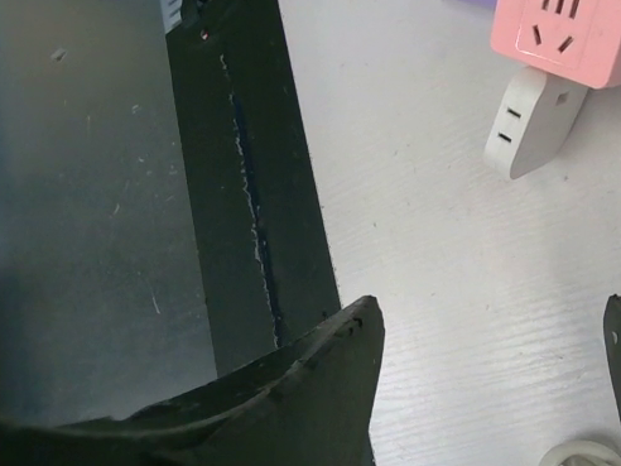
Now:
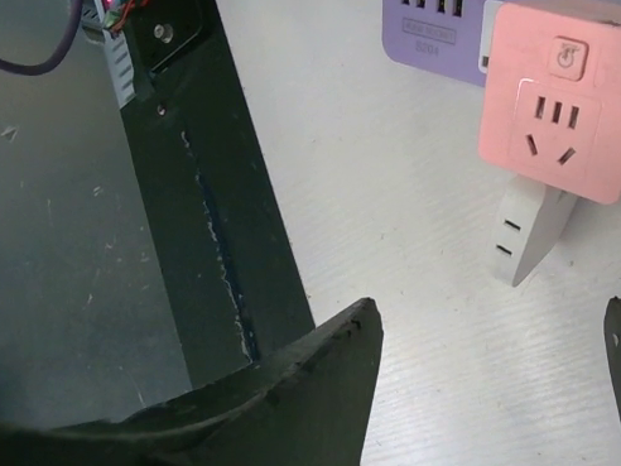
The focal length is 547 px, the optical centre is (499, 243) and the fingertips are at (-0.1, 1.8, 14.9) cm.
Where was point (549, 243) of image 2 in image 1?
[547, 154]
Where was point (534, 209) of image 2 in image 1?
[534, 97]
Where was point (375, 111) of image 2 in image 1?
[401, 39]
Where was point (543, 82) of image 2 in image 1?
out of view
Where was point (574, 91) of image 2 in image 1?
out of view
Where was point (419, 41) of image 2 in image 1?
out of view
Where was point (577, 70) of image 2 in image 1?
out of view
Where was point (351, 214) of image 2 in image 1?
[370, 131]
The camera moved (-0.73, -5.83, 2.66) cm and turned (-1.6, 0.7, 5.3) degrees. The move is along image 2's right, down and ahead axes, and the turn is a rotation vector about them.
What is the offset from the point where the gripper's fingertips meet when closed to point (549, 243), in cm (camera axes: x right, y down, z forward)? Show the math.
Match in image 1: (547, 154)
Lens distortion: small
With the camera's turn undone = (547, 154) rotated by (1.6, -0.7, -5.3) degrees = (531, 135)
Disparity in y = 135 − 243 = -108 px
Pixels from centre = 135 − 243 = -108 px
Depth = (focal length × move down − pixels from centre × move ahead) ÷ disparity = (547 × (-5.83) − (-108) × 2.66) ÷ (-108) = (-3189.01 − (-287.28)) ÷ (-108) = -2901.73 ÷ (-108) = 26.9 cm
Right of the camera = (x − centre x) × depth ÷ focal length = (549 − 499) × 26.9 ÷ 547 = 2.5 cm
Down from the camera = (y − centre y) × depth ÷ focal length = (243 − 243) × 26.9 ÷ 547 = 0.0 cm
Offset = (right, down, depth) − fingertips = (2.5, 0.0, 26.9) − (-0.1, 1.8, 14.9) = (2.6, -1.8, 12.0) cm
Between the fingers? no
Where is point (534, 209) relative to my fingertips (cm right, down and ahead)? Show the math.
Match in image 1: (534, 97)
Lens distortion: small
With the camera's turn undone = (534, 97) rotated by (1.6, -0.7, -5.3) degrees = (513, 78)
Disparity in y = 78 − 209 = -131 px
Pixels from centre = 78 − 243 = -165 px
Depth = (focal length × move down − pixels from centre × move ahead) ÷ disparity = (547 × (-5.83) − (-165) × 2.66) ÷ (-131) = (-3189.01 − (-438.9)) ÷ (-131) = -2750.11 ÷ (-131) = 21.0 cm
Right of the camera = (x − centre x) × depth ÷ focal length = (534 − 499) × 21.0 ÷ 547 = 1.3 cm
Down from the camera = (y − centre y) × depth ÷ focal length = (209 − 243) × 21.0 ÷ 547 = -1.3 cm
Offset = (right, down, depth) − fingertips = (1.3, -1.3, 21.0) − (-0.1, 1.8, 14.9) = (1.4, -3.1, 6.1) cm
Between the fingers? no
